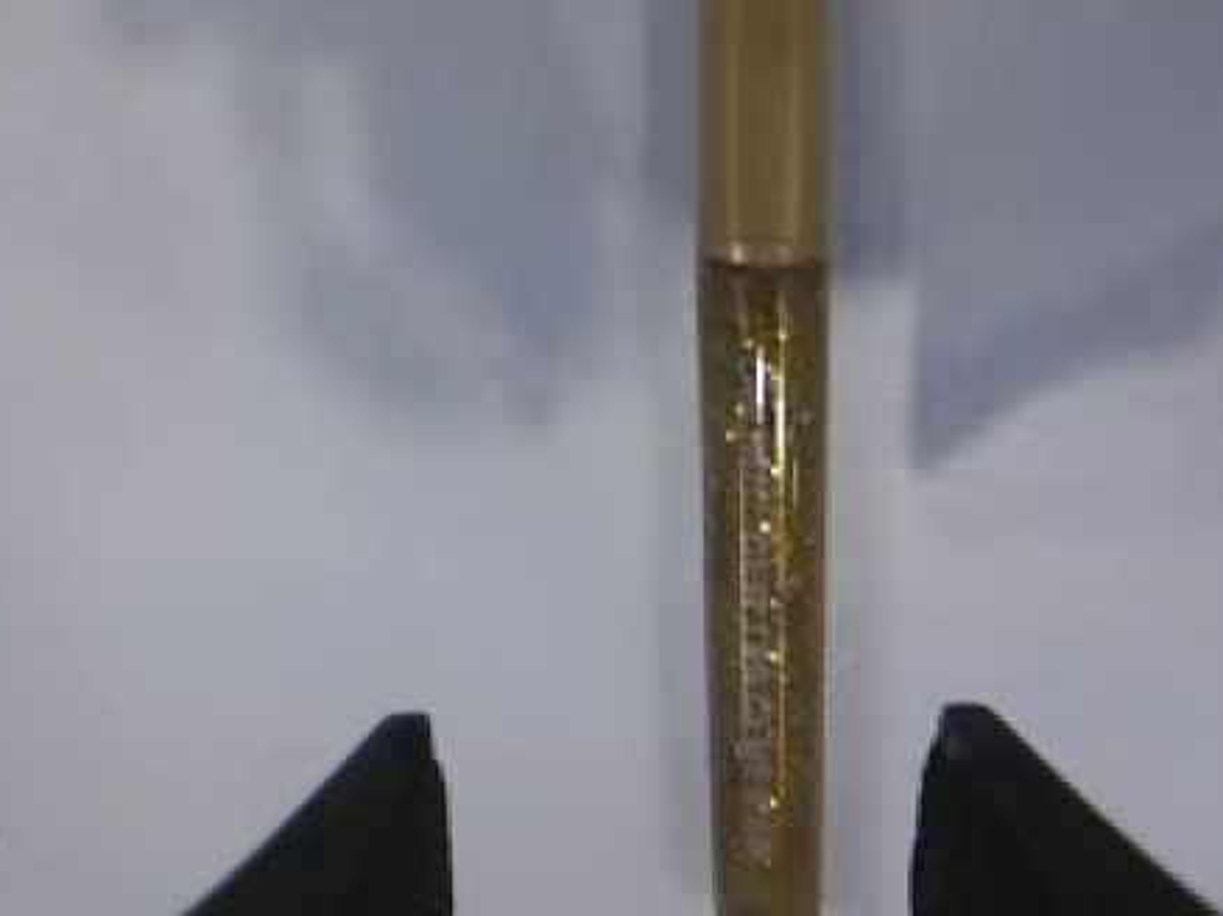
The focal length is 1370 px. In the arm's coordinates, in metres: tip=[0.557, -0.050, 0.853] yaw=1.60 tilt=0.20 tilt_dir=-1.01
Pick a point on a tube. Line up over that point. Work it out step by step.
Tube: at (763, 431)
Where the gripper would land: (725, 521)
Offset right in the image ≈ 0.003 m
Offset up in the image ≈ 0.011 m
Image right, in the arm's axes = (cos(yaw), sin(yaw)) = (cos(1.60), sin(1.60)) = (-0.029, 1.000)
Image up, in the arm's axes = (-sin(yaw), cos(yaw)) = (-1.000, -0.029)
Move = offset right · image right + offset up · image up = 0.003 · (-0.029, 1.000) + 0.011 · (-1.000, -0.029) = (-0.011, 0.003) m
Goal = tip + move = (0.557, -0.050) + (-0.011, 0.003) = (0.546, -0.047) m
Length of the move = √((-0.011)² + 0.003²) = 0.011 m
Lined up to begin with (within 0.02 m)? 0.011 < 0.02, so yes
